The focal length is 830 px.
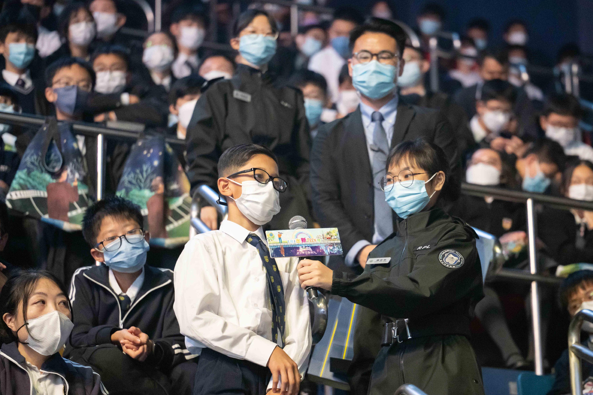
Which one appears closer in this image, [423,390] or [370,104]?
[423,390]

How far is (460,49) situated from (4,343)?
831cm

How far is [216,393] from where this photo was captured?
3215mm

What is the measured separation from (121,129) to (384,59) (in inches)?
72.1

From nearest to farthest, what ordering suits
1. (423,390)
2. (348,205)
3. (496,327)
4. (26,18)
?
(423,390), (348,205), (496,327), (26,18)

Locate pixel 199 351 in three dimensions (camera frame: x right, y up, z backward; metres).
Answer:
(-0.40, -0.63, -3.37)

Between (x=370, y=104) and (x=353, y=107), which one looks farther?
(x=353, y=107)

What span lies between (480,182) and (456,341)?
3581mm

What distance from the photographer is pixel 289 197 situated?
495 centimetres

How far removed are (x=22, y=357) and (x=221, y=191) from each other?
113cm

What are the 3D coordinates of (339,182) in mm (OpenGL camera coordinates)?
(246, 87, -4682)

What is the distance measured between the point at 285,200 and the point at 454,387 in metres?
1.91

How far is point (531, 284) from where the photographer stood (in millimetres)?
5721

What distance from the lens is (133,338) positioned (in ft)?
12.6

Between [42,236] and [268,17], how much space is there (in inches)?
83.2

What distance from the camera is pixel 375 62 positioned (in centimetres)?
485

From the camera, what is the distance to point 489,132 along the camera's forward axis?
26.4ft

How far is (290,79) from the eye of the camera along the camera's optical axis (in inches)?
298

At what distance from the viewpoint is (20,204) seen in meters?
4.94

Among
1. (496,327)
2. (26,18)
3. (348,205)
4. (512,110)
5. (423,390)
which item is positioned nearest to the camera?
(423,390)

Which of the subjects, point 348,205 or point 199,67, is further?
point 199,67

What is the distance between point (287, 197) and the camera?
4.94 metres

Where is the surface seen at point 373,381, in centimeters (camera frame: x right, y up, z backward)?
(33, -79, -352)
